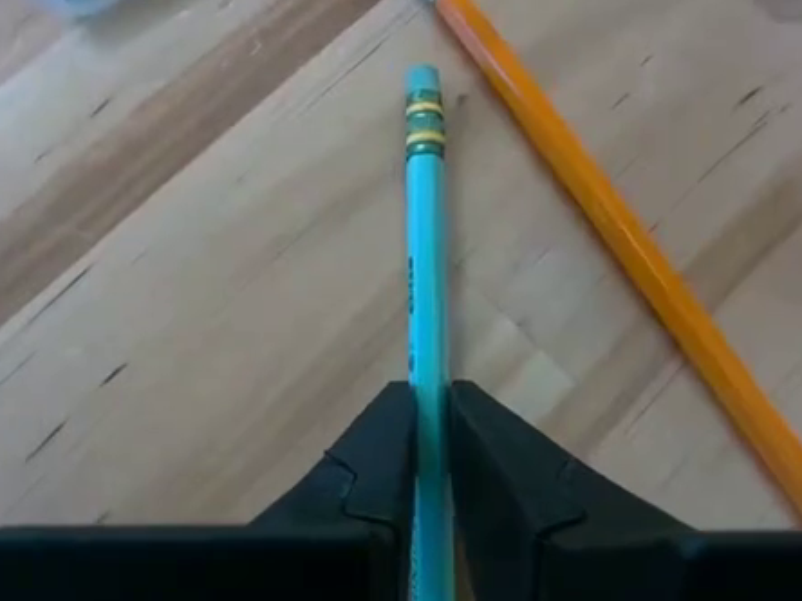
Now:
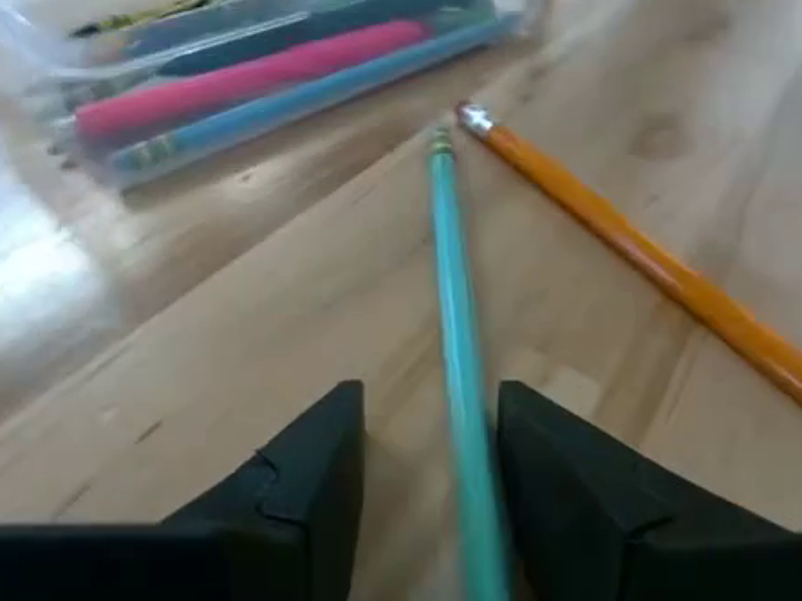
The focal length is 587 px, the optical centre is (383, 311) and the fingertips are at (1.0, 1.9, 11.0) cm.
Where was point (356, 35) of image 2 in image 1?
out of view
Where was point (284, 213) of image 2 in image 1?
[261, 83]
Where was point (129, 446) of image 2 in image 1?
[97, 386]
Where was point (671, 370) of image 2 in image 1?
[642, 387]
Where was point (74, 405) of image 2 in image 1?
[43, 333]
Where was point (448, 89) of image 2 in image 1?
out of view
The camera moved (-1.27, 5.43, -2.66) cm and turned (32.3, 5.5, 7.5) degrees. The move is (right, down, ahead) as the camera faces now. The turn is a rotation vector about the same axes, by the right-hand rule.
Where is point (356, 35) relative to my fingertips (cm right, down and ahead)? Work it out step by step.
Match in image 1: out of view, so can't triangulate
Estimated depth ~ 21.3 cm
Right of the camera = (x - centre x) * depth / focal length = (356 - 383) * 21.3 / 587 = -1.0 cm
Down from the camera = (y - centre y) * depth / focal length = (35 - 311) * 21.3 / 587 = -10.0 cm
Offset = (right, down, depth) - fingertips = (-1.0, -10.0, 21.3) - (1.0, 1.9, 11.0) = (-2.0, -11.9, 10.3) cm
Would the fingertips close on that exact spot? no
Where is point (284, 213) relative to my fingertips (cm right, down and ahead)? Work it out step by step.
Match in image 1: (261, 83)
Lens distortion: small
Corrected for the turn = (261, 83) rotated by (-32.3, -5.5, -7.5) degrees = (200, 445)
Shift in y = 445 - 213 = 232 px
Pixels from centre = 445 - 311 = 134 px
Depth = (focal length * move down - pixels from centre * move ahead) / shift = (587 * 5.43 - 134 * (-2.66)) / 232 = (3187.41 - (-356.44)) / 232 = 3543.85 / 232 = 15.3 cm
Right of the camera = (x - centre x) * depth / focal length = (284 - 383) * 15.3 / 587 = -2.6 cm
Down from the camera = (y - centre y) * depth / focal length = (213 - 311) * 15.3 / 587 = -2.6 cm
Offset = (right, down, depth) - fingertips = (-2.6, -2.6, 15.3) - (1.0, 1.9, 11.0) = (-3.6, -4.5, 4.3) cm
Would the fingertips close on that exact spot? no
